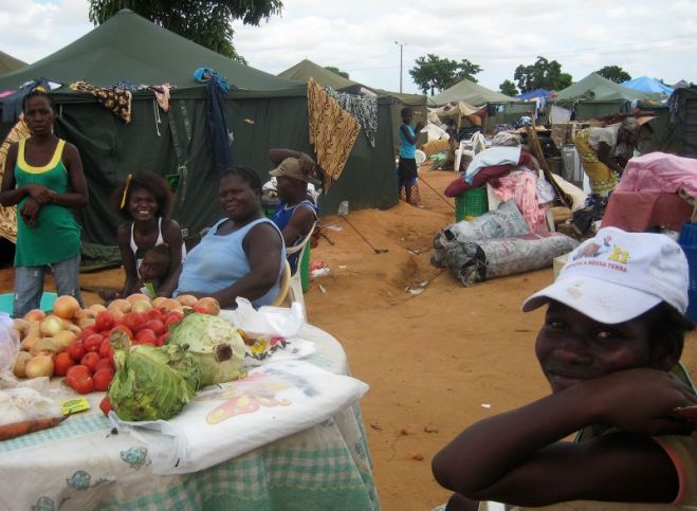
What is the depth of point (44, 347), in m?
2.260
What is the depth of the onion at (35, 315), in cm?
264.6
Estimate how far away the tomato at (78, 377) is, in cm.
211.6
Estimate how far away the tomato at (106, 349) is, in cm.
214.3
